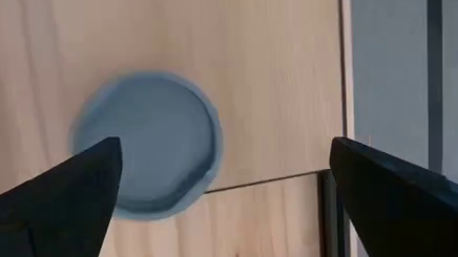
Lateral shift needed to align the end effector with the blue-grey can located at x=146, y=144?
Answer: Roughly 33 millimeters left for the blue-grey can located at x=146, y=144.
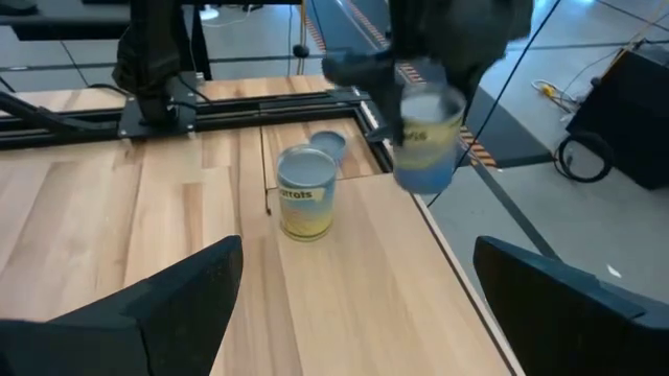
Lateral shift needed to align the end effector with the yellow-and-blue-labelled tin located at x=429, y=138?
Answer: Roughly 83 millimeters right for the yellow-and-blue-labelled tin located at x=429, y=138.
